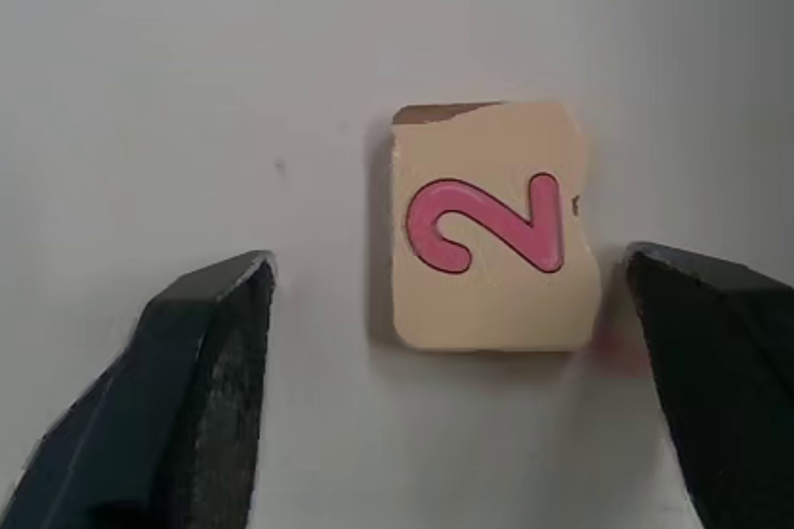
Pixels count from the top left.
Not the length, the width: how wide is the tile at [493, 270]? (in cm) Return JSON.
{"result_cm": 2.6}

